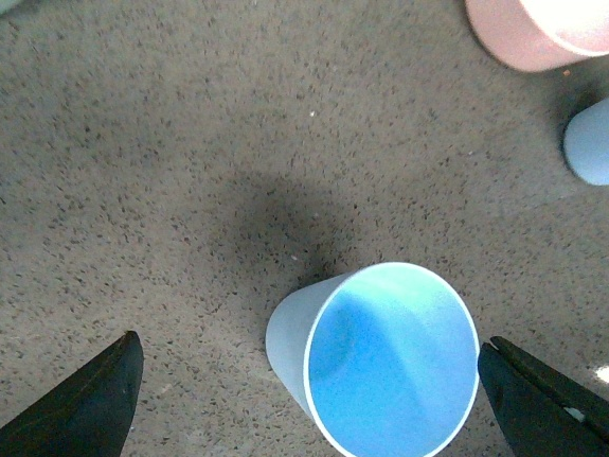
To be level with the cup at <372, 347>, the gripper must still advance 90 mm.
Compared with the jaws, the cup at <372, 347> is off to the right.
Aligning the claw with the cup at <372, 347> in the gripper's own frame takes 44 mm right and 79 mm down.
